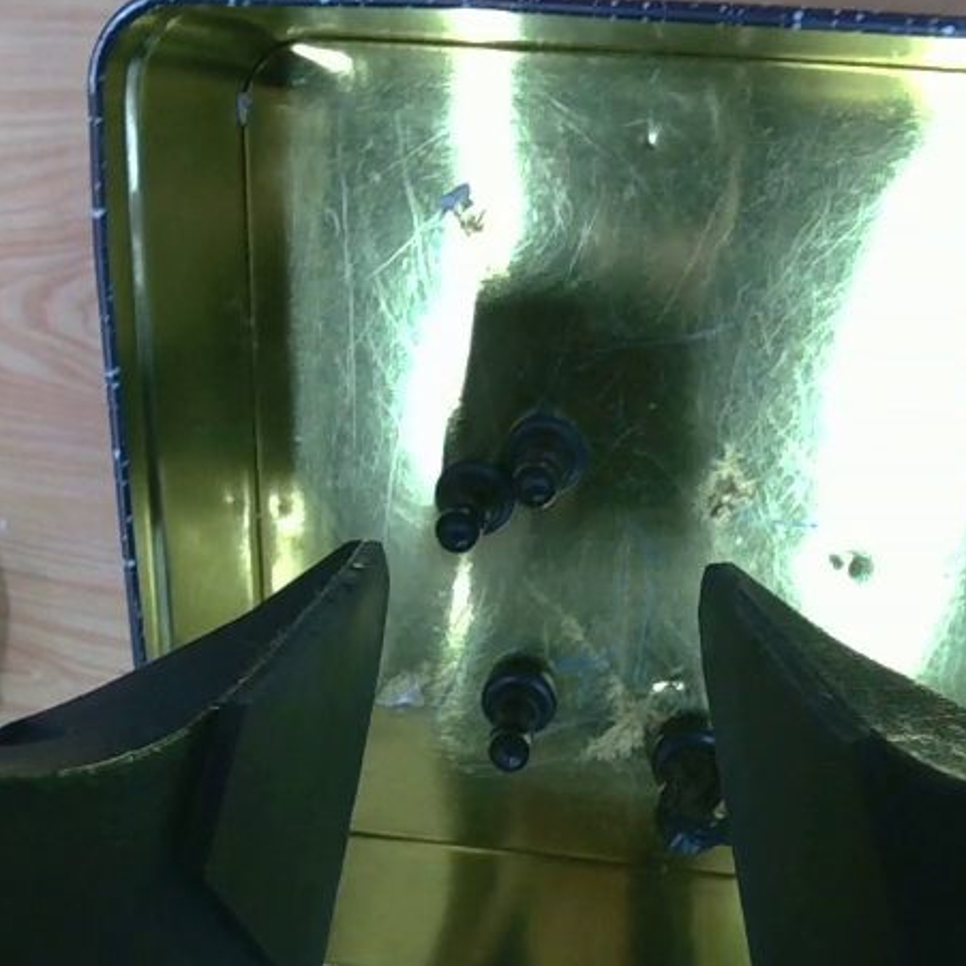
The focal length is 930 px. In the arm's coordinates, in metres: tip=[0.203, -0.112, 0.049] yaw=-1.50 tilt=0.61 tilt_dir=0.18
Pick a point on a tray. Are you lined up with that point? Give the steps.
Tray: at (952, 290)
Spot straight below the gripper: (555, 508)
Gap right in the picture ~ 0.069 m
Gap up in the picture ~ 0.045 m
Picture right, in the arm's axes = (cos(yaw), sin(yaw)) = (cos(-1.50), sin(-1.50)) = (0.071, -0.997)
Picture up, in the arm's axes = (-sin(yaw), cos(yaw)) = (0.997, 0.071)
Move = gap right * picture right + gap up * picture up = 0.069 * (0.071, -0.997) + 0.045 * (0.997, 0.071) = (0.050, -0.066) m
Target = tip + move = (0.203, -0.112) + (0.050, -0.066) = (0.253, -0.178) m
Length of the move = sqrt(0.050**2 + (-0.066)**2) = 0.083 m
Lined up (within 0.02 m)? 0.083 >= 0.02, so no
